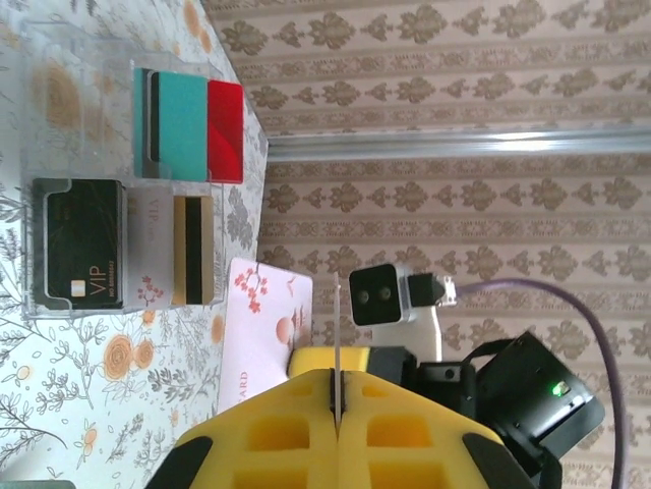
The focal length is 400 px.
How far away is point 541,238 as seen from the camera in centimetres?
75.8

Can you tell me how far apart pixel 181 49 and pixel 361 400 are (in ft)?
1.647

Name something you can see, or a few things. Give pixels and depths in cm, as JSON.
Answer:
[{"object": "dark VIP card", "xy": [76, 245], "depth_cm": 26.9}, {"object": "gold-striped card", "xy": [193, 250], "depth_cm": 31.5}]

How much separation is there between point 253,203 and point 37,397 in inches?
19.50

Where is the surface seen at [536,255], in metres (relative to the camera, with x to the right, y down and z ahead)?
(0.395, 0.019, 0.749)

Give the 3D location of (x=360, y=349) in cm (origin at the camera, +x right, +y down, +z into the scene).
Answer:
(1.5, 5.1, 19.4)

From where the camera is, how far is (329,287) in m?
0.780

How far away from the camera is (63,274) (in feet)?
0.880

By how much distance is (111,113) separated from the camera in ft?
1.130

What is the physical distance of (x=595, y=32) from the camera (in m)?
0.571

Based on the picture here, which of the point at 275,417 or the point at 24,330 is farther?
the point at 24,330

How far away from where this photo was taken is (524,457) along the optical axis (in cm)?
26.7

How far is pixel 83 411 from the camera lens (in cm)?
31.5

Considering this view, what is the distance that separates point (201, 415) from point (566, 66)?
30.13 inches

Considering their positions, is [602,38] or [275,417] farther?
[602,38]

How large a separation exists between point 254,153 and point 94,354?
488 mm

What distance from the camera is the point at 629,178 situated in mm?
777

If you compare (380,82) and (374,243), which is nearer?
(380,82)
